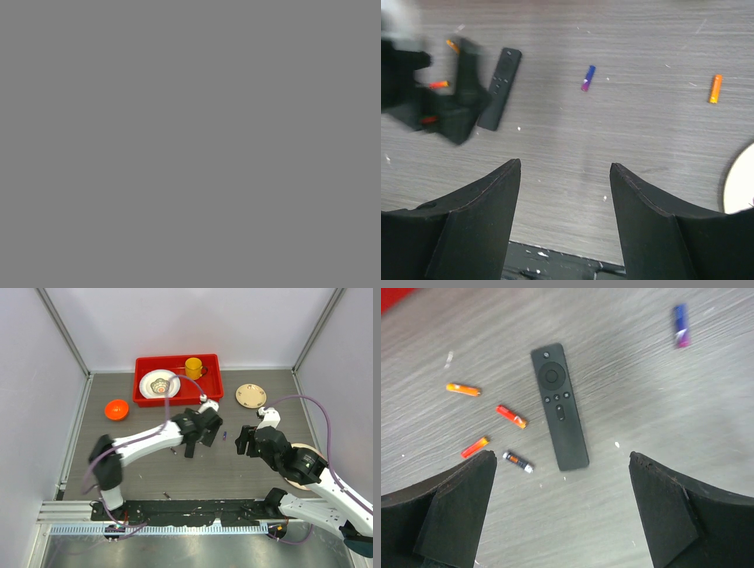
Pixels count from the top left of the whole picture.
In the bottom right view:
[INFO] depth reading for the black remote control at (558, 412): 269 mm.
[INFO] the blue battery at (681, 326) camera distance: 236 mm.
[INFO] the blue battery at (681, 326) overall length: 44 mm.
